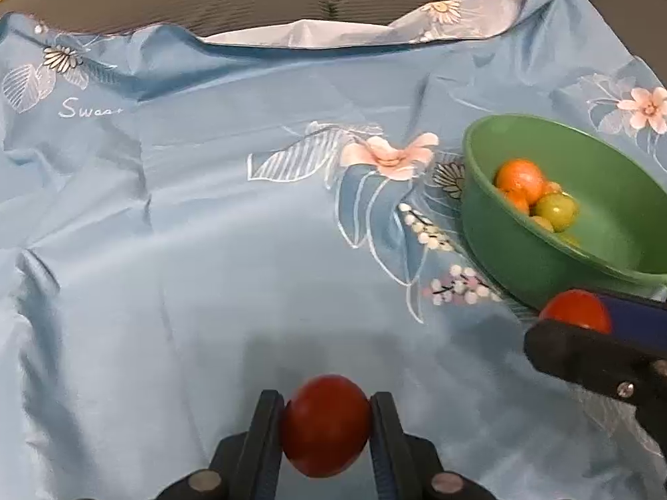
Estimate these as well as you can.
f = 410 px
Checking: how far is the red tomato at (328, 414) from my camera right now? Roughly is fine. Approximately 11 centimeters.
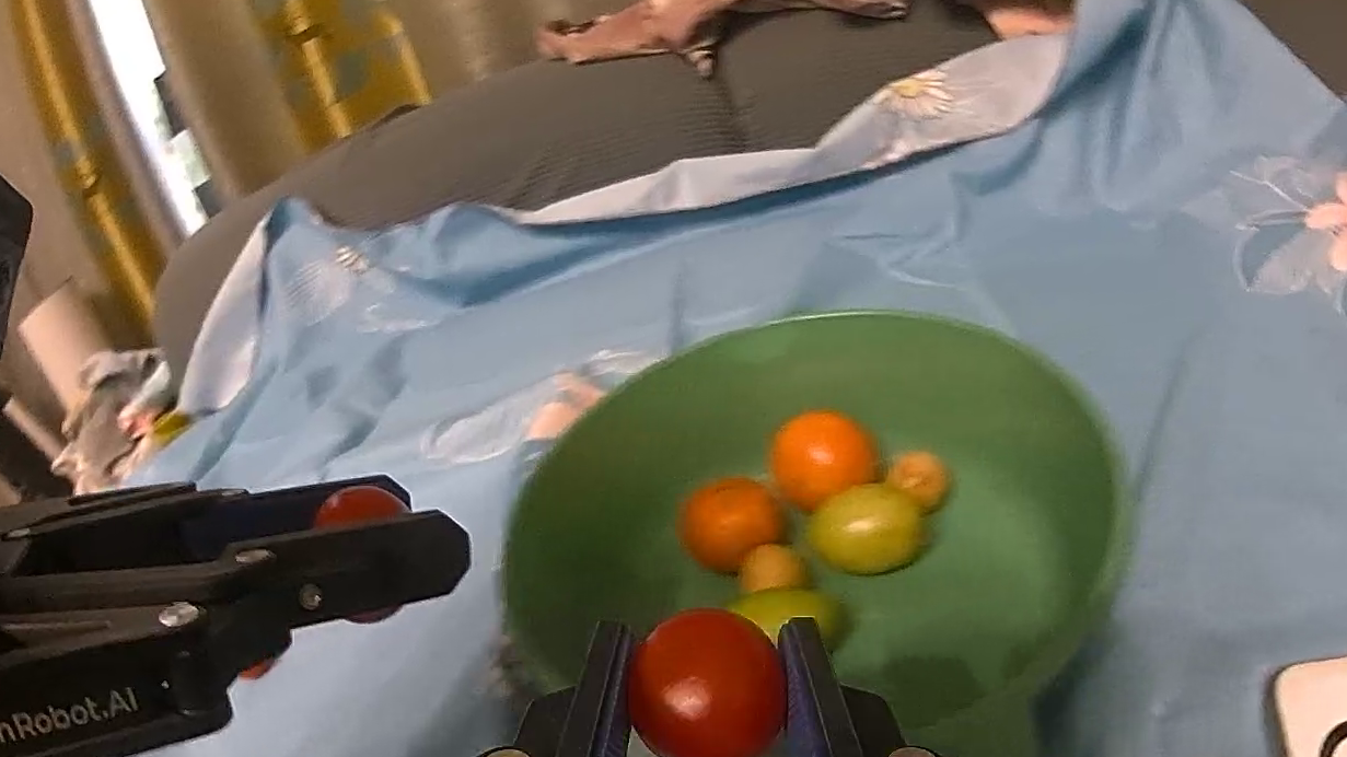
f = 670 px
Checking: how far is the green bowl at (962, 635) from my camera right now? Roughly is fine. Approximately 23 centimeters.
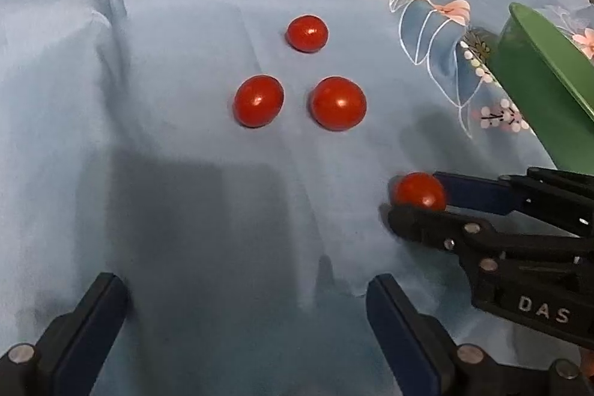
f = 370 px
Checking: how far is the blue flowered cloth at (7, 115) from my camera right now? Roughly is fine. Approximately 16 centimeters.
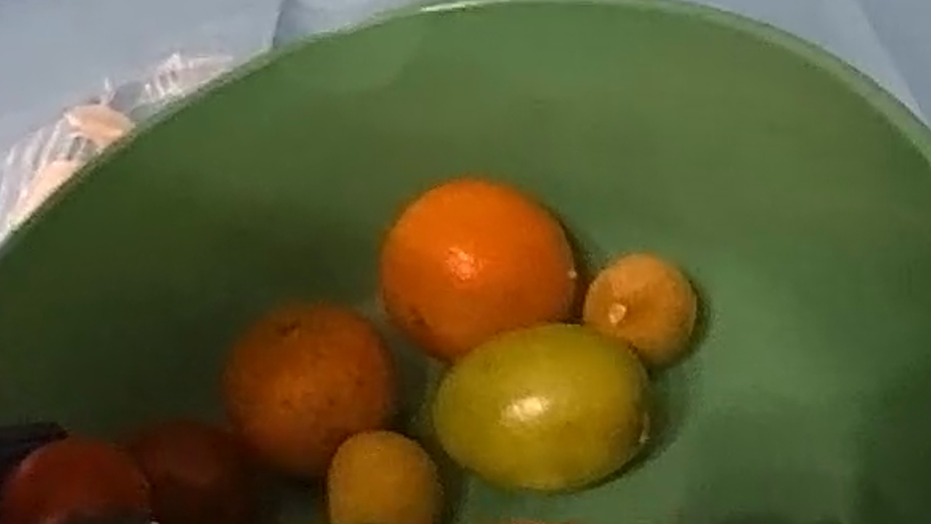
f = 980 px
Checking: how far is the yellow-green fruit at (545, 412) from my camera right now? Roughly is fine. Approximately 20 centimeters.
